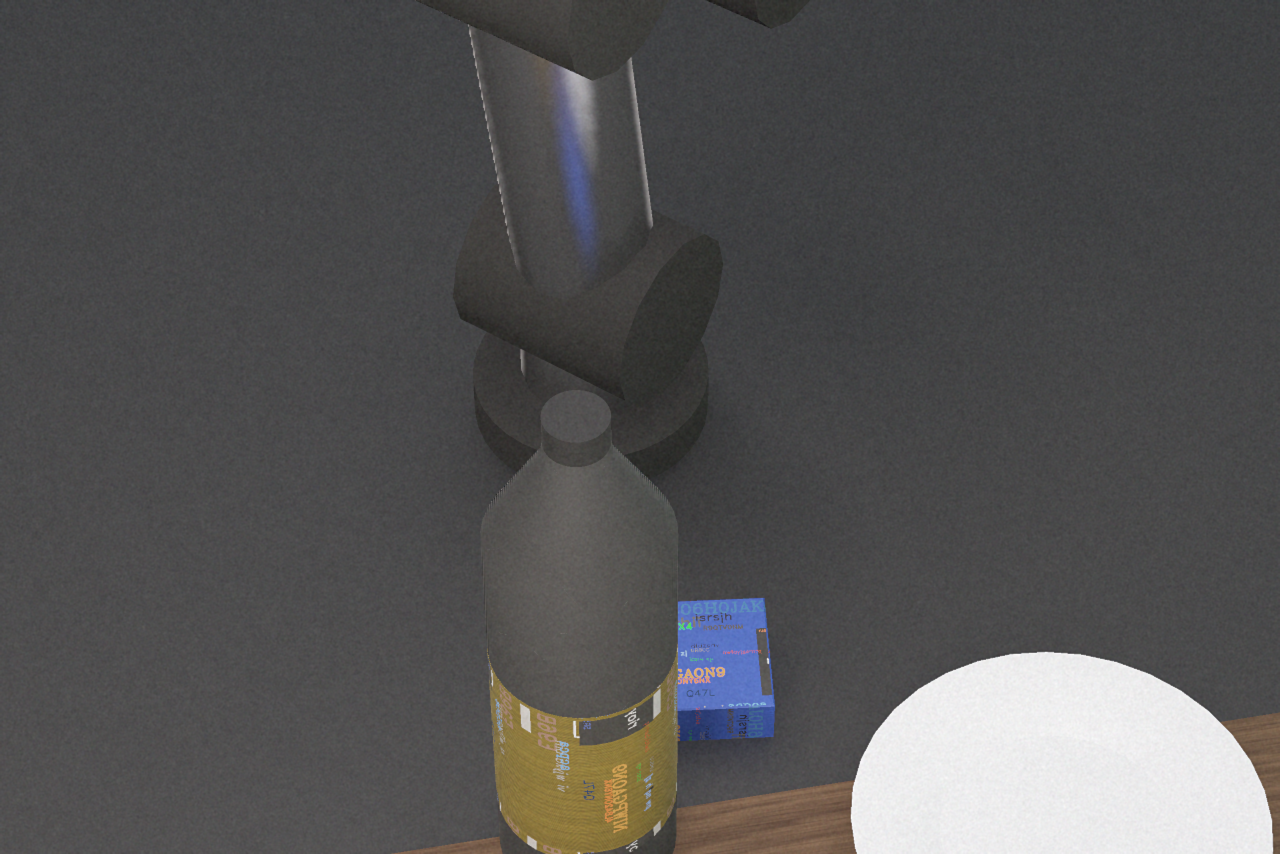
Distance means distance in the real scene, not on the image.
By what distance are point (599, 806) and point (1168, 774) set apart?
30.3cm

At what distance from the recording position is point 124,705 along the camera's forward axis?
1673 mm

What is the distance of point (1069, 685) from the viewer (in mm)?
1661

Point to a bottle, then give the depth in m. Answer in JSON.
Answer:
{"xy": [582, 644], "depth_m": 1.432}

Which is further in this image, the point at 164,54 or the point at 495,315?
the point at 164,54

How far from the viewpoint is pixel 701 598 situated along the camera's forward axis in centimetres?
171.7

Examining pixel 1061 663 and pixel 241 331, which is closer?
pixel 1061 663

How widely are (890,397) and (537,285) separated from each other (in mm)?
237

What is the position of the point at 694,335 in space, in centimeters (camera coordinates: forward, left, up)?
(174.7, -2.9, 4.9)

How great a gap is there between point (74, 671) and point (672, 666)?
14.36 inches

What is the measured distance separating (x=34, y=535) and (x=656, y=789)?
0.407 metres

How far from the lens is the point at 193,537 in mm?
1746

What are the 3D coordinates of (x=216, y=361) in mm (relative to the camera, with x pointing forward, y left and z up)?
(1832, 238, 37)

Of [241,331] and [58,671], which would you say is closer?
[58,671]

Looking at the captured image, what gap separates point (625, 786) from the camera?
1520 millimetres

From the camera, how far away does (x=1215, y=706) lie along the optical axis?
1669 millimetres

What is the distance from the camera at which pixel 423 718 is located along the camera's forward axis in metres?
1.666

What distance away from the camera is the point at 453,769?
1645 mm
